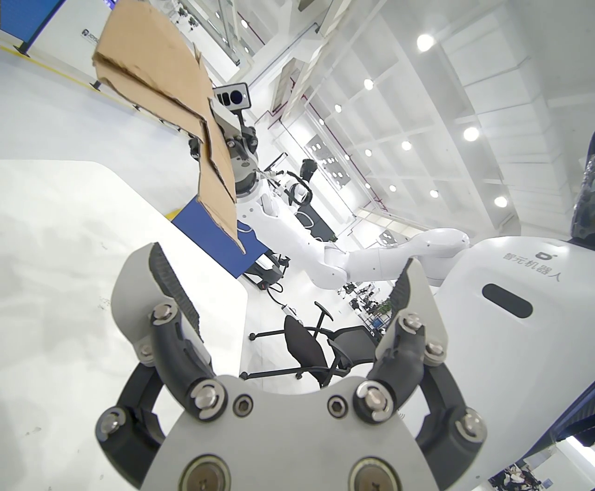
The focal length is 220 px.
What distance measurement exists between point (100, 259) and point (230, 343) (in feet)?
1.021

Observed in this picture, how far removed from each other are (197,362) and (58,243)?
437mm

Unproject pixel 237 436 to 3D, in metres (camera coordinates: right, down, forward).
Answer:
(-0.013, 0.045, 0.053)

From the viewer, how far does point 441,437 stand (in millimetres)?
59

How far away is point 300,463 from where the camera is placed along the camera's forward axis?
4.8cm

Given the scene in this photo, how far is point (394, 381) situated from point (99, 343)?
14.83 inches

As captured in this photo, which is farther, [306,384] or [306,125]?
[306,125]

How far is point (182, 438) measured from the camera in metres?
0.052

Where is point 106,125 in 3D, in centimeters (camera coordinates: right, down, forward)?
(-222.1, -152.6, 254.5)

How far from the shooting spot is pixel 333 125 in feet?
20.125

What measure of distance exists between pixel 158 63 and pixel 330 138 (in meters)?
6.852

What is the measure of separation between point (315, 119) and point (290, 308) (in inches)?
215.89

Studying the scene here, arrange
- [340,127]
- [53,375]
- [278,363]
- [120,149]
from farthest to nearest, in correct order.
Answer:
[340,127] > [120,149] > [278,363] > [53,375]

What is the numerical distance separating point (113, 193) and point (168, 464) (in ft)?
2.260

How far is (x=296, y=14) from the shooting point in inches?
150.40

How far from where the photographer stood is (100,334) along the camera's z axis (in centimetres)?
29.8

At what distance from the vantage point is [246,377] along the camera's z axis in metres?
1.416

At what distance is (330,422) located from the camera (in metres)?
0.055

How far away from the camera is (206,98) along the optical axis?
207mm

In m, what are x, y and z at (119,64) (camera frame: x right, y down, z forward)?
(-0.107, -0.117, 0.128)

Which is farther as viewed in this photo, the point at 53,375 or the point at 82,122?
the point at 82,122

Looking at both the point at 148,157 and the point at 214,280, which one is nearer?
the point at 214,280

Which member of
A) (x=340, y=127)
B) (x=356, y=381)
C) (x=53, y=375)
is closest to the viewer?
(x=356, y=381)
